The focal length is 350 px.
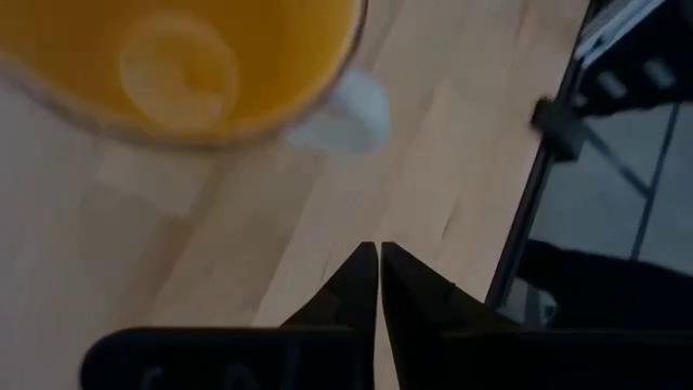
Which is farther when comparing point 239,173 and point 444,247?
point 444,247

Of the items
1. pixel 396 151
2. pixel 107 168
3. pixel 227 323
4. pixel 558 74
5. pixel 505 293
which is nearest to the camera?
pixel 107 168

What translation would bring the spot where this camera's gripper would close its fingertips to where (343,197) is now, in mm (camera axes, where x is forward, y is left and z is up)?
(88, 13, 20)

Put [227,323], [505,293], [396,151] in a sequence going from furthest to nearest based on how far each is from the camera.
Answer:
1. [505,293]
2. [396,151]
3. [227,323]

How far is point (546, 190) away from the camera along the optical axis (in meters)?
0.273

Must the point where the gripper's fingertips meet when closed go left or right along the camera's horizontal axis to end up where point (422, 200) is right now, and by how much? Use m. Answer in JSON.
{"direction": "right", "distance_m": 0.036}

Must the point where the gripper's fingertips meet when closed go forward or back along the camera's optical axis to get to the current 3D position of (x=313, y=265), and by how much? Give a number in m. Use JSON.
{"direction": "forward", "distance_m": 0.081}

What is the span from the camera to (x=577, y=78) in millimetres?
289

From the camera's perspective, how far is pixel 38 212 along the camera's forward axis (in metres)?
0.139

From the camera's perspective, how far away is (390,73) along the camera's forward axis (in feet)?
0.688

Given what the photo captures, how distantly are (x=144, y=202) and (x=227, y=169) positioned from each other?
0.039 meters

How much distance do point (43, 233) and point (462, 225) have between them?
22.2 cm

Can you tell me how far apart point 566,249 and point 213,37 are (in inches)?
11.46

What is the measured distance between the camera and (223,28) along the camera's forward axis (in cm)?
15.7

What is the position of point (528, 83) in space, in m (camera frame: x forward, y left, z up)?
(0.264, -0.136, 0.087)

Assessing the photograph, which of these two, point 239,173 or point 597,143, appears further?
point 597,143

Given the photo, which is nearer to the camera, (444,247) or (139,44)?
(139,44)

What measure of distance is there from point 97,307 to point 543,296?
0.940 feet

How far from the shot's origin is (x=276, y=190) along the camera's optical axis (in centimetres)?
18.1

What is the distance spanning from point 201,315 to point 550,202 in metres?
0.259

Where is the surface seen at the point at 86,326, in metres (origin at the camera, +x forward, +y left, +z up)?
(0.147, 0.111, -0.054)

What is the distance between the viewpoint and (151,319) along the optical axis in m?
0.157

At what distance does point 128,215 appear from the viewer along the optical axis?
15.3 cm

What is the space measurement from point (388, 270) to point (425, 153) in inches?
5.91

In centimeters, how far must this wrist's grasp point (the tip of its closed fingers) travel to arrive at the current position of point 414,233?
11.3

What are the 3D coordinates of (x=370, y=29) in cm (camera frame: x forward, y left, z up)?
(20.4, -1.3, 9.9)

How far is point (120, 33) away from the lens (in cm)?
14.5
